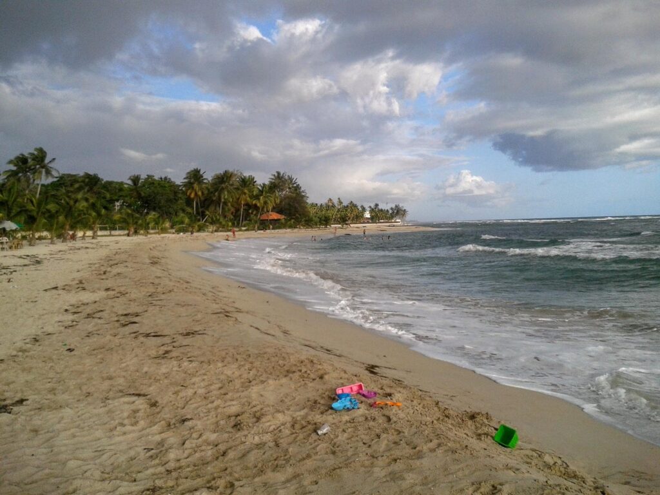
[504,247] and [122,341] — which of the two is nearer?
[122,341]

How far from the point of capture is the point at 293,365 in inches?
198

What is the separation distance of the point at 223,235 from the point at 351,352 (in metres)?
48.6

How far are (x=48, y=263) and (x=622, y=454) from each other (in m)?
19.1

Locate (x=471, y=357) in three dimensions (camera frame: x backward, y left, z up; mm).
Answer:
(-6344, -2275, -1767)

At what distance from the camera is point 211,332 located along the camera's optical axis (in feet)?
21.4

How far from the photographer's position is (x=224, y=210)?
2739 inches

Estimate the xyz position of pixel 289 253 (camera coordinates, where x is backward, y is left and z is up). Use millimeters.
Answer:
(-29484, 3059, -458)

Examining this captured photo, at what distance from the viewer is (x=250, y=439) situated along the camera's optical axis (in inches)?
129

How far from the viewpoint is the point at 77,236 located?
37.2m

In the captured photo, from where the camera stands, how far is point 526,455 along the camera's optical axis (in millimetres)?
3209

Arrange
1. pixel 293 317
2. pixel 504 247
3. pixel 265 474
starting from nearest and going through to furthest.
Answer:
1. pixel 265 474
2. pixel 293 317
3. pixel 504 247

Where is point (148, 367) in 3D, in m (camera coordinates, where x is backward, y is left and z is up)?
(-4.97, 2.29, -1.51)

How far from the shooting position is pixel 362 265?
866 inches

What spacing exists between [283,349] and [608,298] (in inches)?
410

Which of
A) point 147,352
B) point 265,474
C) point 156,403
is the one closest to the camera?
point 265,474

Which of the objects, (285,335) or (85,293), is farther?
(85,293)

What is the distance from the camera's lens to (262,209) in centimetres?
7669

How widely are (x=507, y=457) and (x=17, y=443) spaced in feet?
13.0

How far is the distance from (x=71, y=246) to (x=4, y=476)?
1055 inches

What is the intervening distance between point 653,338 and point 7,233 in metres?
31.3

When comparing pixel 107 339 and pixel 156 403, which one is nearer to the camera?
pixel 156 403

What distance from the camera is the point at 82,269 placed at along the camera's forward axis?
14.0 meters
